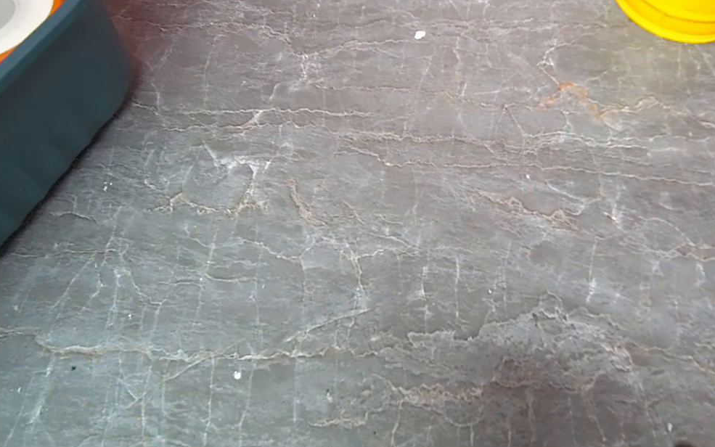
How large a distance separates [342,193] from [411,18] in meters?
0.125

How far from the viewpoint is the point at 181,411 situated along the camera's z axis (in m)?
0.212

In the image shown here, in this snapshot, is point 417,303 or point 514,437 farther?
point 417,303

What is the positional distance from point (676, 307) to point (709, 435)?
5.1 cm

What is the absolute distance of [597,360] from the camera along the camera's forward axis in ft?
0.649

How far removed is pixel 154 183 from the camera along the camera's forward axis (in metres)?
0.263

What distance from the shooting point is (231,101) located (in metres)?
0.283

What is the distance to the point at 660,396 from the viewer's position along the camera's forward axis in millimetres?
188

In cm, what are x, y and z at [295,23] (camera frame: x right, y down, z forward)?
(-3.4, -11.4, 30.8)

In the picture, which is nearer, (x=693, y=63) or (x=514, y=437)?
(x=514, y=437)

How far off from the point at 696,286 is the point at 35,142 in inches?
11.81

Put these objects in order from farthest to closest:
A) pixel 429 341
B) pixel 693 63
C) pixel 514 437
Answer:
pixel 693 63 → pixel 429 341 → pixel 514 437

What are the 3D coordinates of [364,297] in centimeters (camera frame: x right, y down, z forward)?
(0.5, 3.0, 22.4)

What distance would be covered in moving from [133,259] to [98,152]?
0.208 ft

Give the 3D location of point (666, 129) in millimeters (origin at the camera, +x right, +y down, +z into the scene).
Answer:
(175, -50, 246)

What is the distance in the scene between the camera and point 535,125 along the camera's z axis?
0.840 feet

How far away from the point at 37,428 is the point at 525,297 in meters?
0.197

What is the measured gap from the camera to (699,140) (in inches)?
9.46

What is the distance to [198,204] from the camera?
0.836 ft

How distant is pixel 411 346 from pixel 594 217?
0.109 meters

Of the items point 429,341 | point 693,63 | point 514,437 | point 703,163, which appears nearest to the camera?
point 514,437

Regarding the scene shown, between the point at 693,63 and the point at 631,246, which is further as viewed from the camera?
the point at 693,63

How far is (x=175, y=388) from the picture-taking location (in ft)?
0.710
